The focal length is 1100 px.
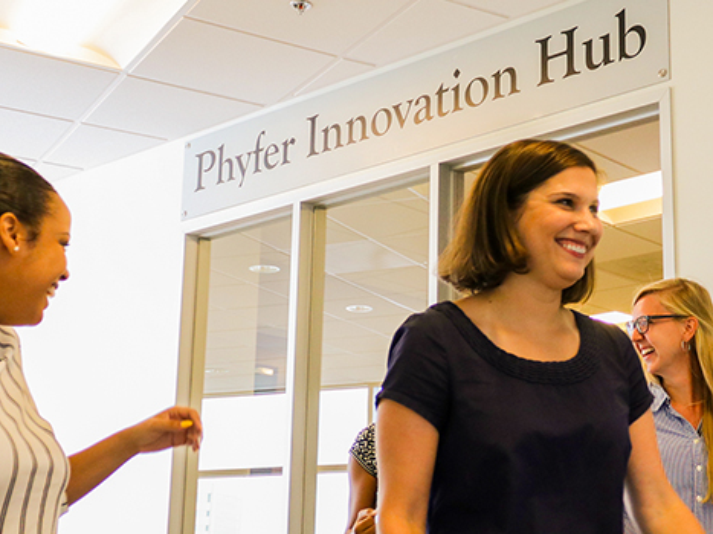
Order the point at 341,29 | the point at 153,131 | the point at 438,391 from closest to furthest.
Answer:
the point at 438,391, the point at 341,29, the point at 153,131

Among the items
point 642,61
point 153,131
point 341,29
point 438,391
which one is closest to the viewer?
point 438,391

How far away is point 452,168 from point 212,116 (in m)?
1.41

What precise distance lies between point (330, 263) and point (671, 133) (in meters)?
1.89

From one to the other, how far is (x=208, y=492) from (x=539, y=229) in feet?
13.0

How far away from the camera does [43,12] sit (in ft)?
14.7

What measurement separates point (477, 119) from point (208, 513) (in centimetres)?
228

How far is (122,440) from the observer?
1680 millimetres

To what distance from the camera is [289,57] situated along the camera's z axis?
14.1 ft

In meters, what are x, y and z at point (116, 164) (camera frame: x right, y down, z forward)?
(-1.22, -0.53, 5.85)

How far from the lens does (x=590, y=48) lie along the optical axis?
352cm

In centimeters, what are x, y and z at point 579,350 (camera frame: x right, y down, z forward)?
(29, 11, 142)

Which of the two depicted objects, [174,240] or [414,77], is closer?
[414,77]

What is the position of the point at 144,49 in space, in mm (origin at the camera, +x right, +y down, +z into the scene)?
(-798, -827, 4321)

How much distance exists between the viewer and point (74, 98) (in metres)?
4.91

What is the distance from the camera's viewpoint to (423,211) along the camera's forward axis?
4.27m

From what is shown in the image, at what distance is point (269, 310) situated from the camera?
498 cm

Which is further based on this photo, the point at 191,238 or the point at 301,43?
the point at 191,238

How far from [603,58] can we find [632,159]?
335mm

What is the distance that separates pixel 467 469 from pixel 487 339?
0.56ft

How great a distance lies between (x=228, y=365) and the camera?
16.7 ft

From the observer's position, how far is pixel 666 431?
2.39 m

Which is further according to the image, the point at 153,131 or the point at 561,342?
the point at 153,131
